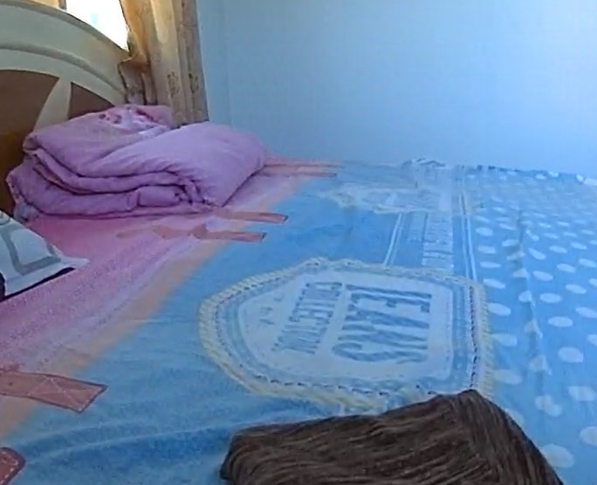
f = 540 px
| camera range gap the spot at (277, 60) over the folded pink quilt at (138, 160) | 1.383m |
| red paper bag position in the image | Not in the image |
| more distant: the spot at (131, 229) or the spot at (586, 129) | The spot at (586, 129) |
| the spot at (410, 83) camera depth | 2.315m |
